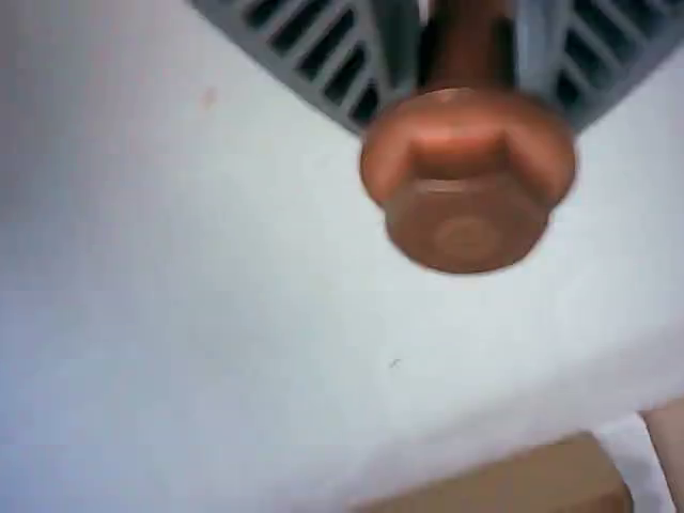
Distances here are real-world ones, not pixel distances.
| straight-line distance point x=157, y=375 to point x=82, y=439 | 6.8 cm |
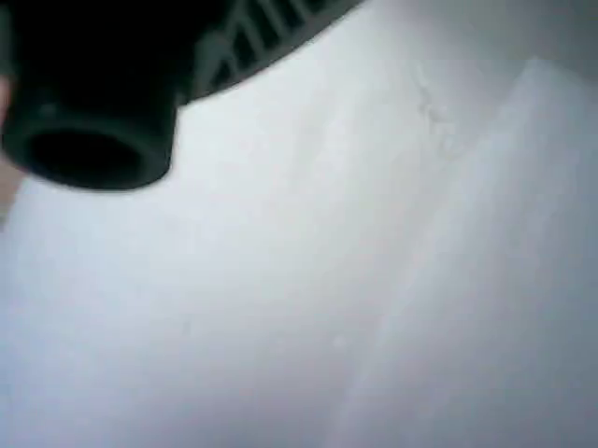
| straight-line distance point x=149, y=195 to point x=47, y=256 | 5.9 cm |
